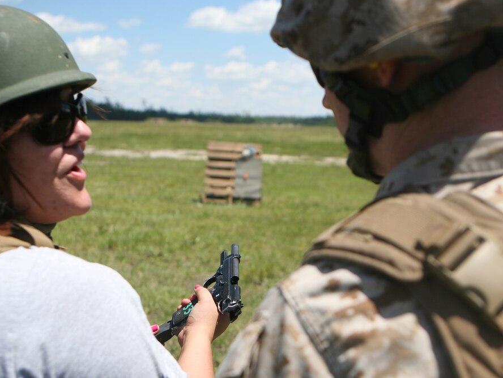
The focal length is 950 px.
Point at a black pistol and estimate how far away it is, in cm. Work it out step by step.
Position in the image: (217, 292)
Endpoints: (161, 342), (238, 269)
Size in the image = √((238 - 161)² + (342 - 269)²) = 106 px
Physical size ≈ 15.0 cm
Distance from the camera = focal length · physical size / size in the image = 950 · 15.0 / 106 = 134.4 cm
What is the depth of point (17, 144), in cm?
123.2
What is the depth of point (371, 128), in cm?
117.0
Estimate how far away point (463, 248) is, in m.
1.10
